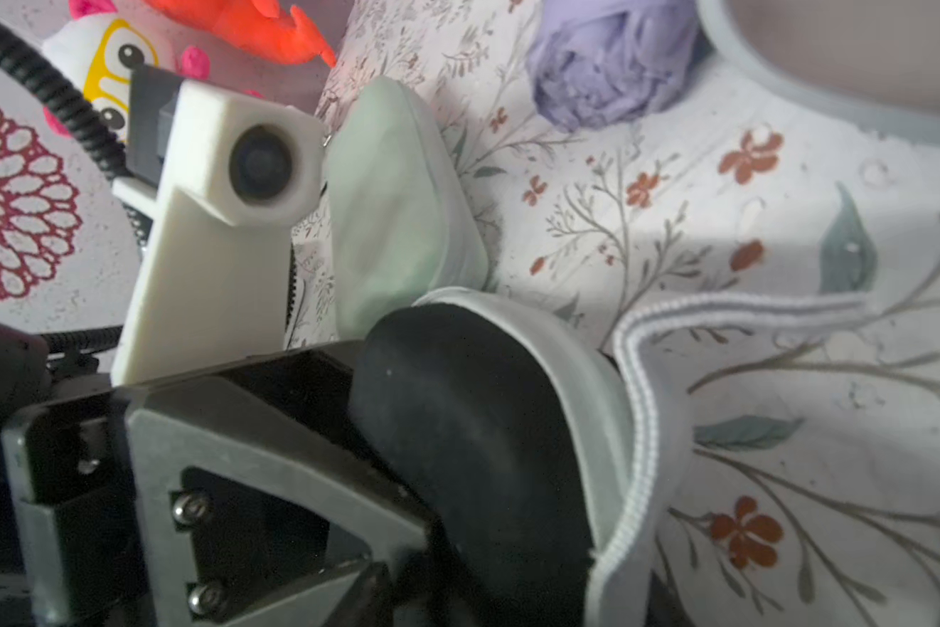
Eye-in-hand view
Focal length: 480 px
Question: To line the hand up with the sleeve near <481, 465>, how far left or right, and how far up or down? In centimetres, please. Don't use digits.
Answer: Left: one centimetre, up: three centimetres.

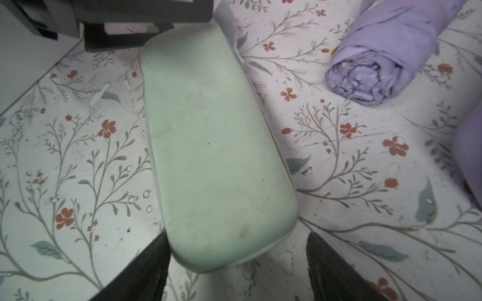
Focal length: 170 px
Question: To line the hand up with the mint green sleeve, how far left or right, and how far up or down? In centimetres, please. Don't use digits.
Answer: Left: one centimetre, up: four centimetres.

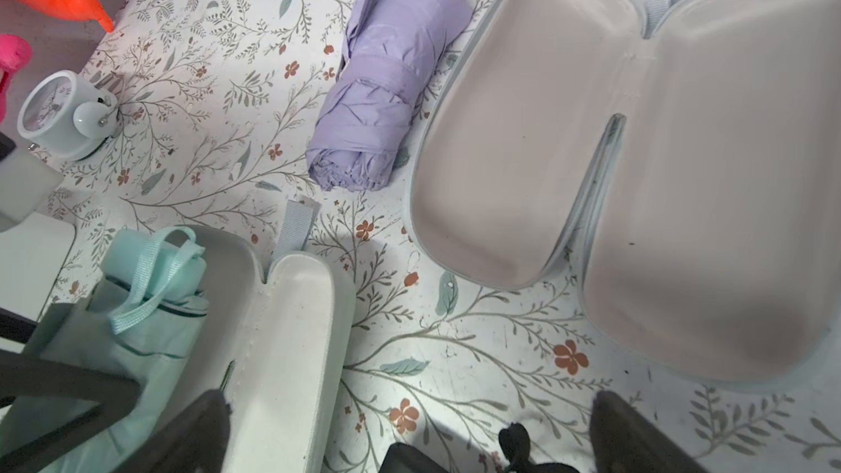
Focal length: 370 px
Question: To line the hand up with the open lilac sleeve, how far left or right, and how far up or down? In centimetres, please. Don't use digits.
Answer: Right: fourteen centimetres, up: two centimetres.

